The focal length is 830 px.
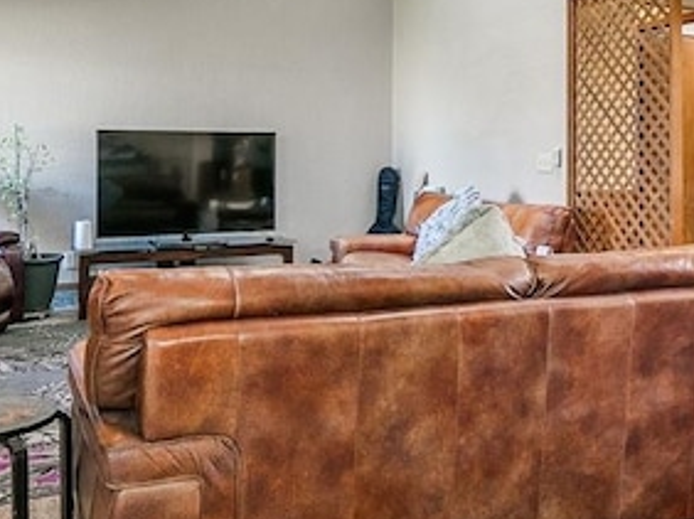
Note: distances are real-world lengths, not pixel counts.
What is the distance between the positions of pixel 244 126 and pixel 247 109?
0.15 m

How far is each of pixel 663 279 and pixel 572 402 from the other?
0.47m

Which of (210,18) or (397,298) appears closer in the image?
(397,298)

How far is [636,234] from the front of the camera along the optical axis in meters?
4.84

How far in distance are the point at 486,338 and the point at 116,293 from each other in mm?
909

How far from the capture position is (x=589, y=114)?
16.9ft

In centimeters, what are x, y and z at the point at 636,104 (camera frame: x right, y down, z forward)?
(171, -91, 472)

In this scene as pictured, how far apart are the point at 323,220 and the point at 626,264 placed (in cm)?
531

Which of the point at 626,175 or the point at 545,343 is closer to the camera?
the point at 545,343

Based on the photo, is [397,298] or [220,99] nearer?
[397,298]

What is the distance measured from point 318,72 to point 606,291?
5471 millimetres

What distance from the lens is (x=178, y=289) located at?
190cm

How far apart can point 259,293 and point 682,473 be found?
144 centimetres

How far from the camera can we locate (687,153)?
18.7ft

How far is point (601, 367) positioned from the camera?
91.1 inches

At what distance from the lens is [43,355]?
5.06m

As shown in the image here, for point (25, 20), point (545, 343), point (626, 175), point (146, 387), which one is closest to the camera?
point (146, 387)

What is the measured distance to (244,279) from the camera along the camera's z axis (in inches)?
77.6

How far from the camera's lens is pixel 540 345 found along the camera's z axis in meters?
2.22

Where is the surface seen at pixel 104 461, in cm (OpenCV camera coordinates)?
(-51, 42, 187)

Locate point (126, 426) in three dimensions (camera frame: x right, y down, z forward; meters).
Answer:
(-0.48, 0.36, 1.92)

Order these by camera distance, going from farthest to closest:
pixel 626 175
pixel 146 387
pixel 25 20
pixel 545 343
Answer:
pixel 25 20 > pixel 626 175 > pixel 545 343 > pixel 146 387

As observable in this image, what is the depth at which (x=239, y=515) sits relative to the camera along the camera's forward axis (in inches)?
77.9
